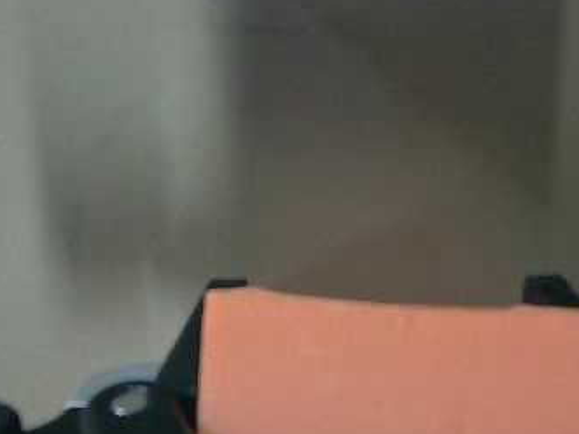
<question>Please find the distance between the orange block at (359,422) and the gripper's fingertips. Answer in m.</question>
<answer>0.049 metres</answer>
